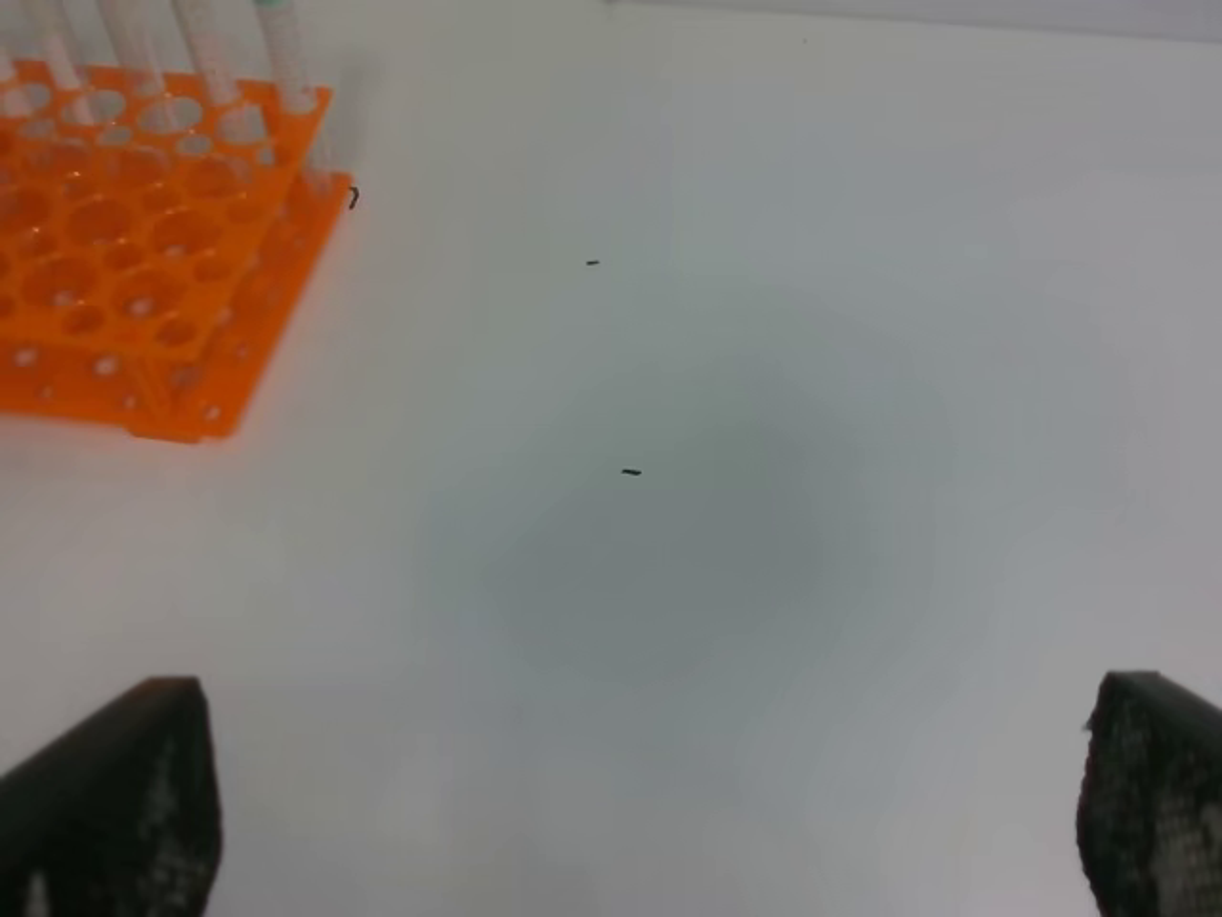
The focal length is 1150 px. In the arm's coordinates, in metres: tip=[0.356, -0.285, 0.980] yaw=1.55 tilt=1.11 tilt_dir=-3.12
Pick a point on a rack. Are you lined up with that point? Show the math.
Rack: at (146, 266)
Going straight down, the gripper lands: below the image
Error right in the image ≈ -0.209 m
Error up in the image ≈ 0.320 m
Image right, in the arm's axes = (cos(yaw), sin(yaw)) = (cos(1.55), sin(1.55)) = (0.021, 1.000)
Image up, in the arm's axes = (-sin(yaw), cos(yaw)) = (-1.000, 0.021)
Move = error right × image right + error up × image up = -0.209 × (0.021, 1.000) + 0.320 × (-1.000, 0.021) = (-0.324, -0.202) m
New position = tip + move = (0.356, -0.285) + (-0.324, -0.202) = (0.032, -0.487) m
Distance to move = √((-0.324)² + (-0.202)²) = 0.382 m
Lined up (within 0.02 m)? 0.382 ≥ 0.02, so no
